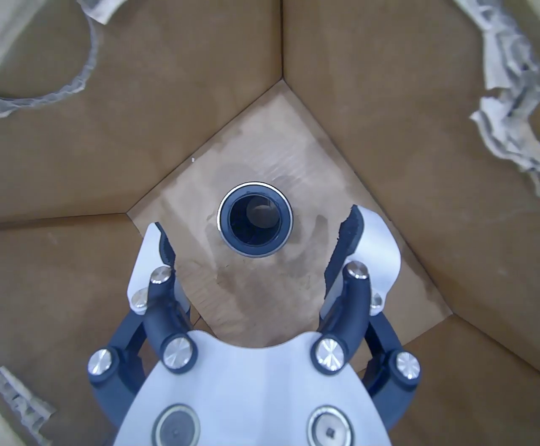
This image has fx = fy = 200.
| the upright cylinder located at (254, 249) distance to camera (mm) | 136 |
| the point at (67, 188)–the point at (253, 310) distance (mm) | 189 |
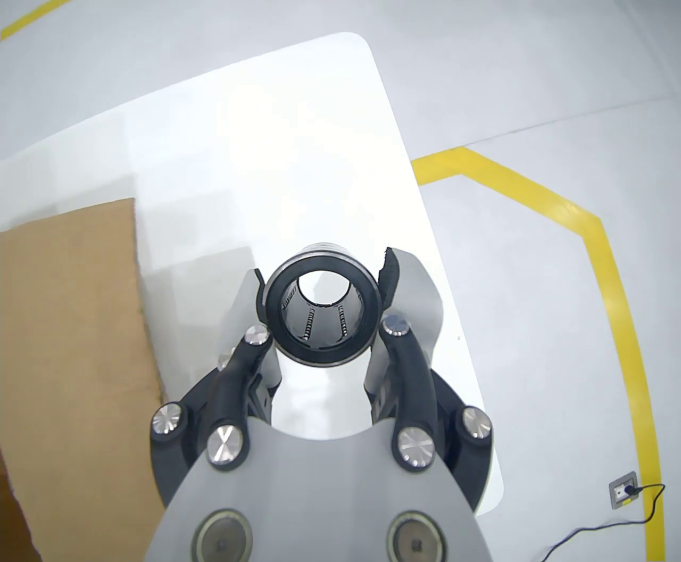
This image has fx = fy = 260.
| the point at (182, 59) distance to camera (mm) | 964 |
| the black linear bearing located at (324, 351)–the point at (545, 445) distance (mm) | 1168 |
